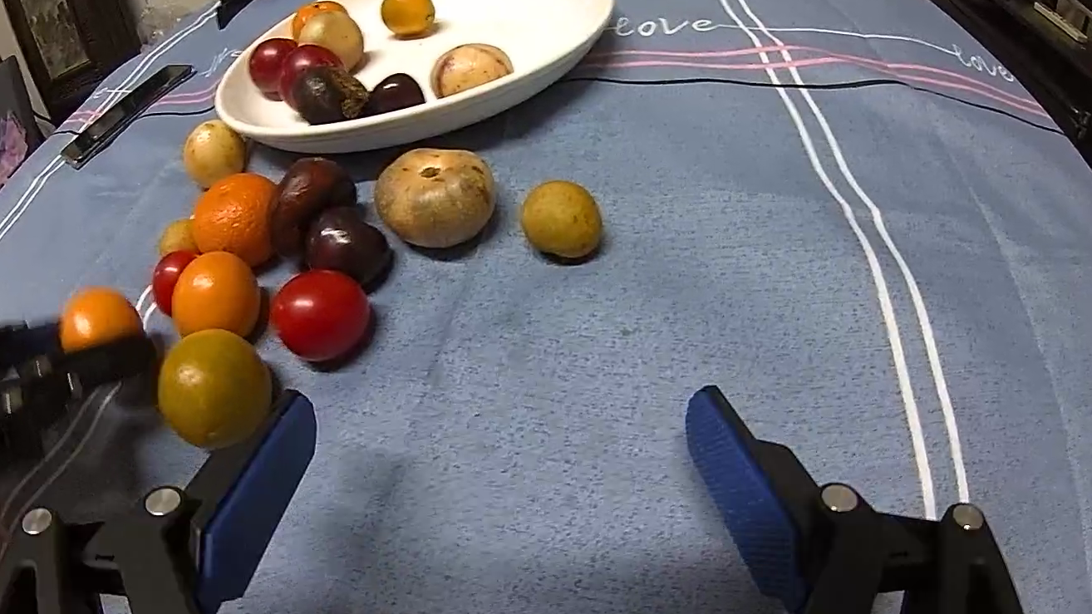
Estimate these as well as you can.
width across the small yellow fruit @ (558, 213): 2.7 centimeters
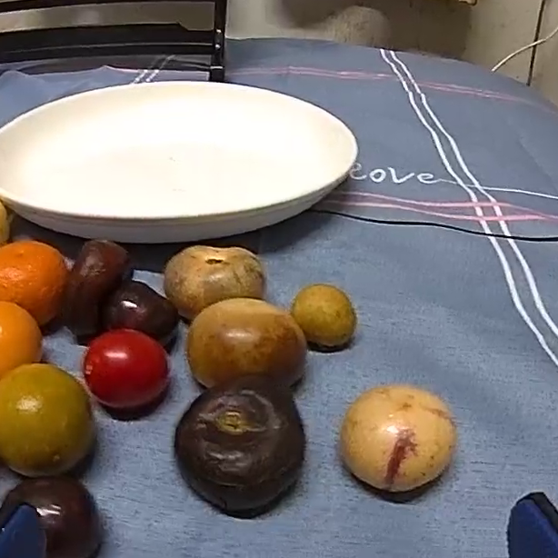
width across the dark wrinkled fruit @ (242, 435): 4.2 centimeters
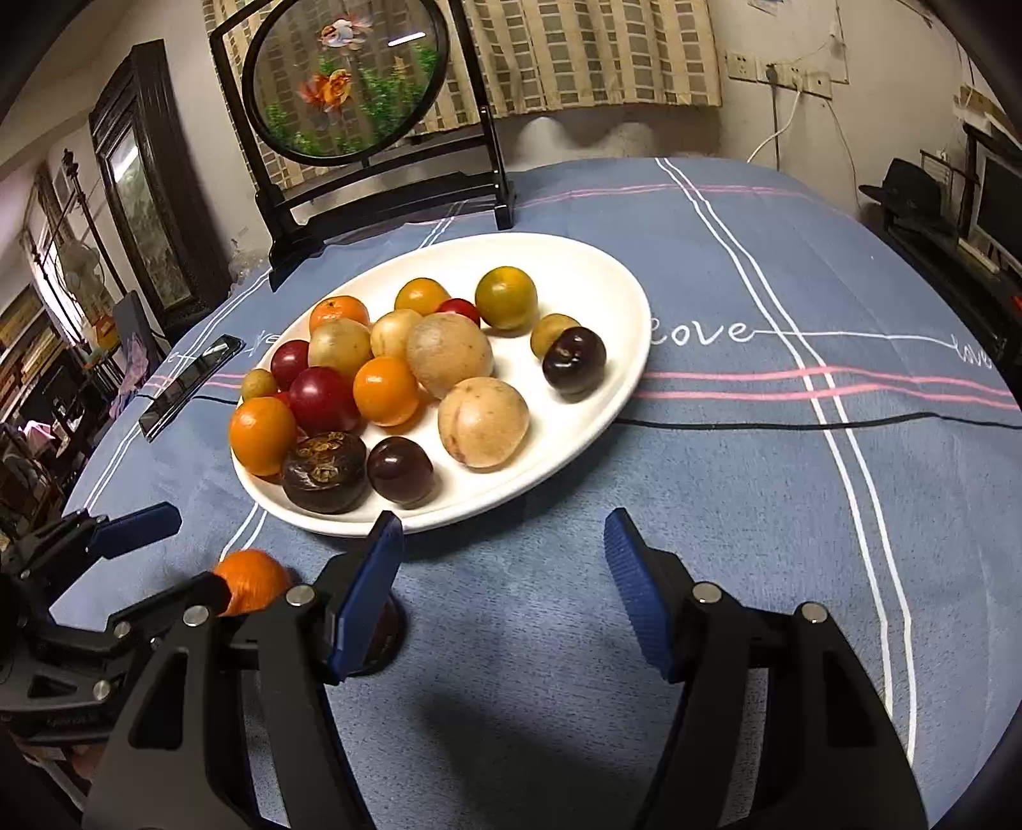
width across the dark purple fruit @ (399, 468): 2.9 centimeters
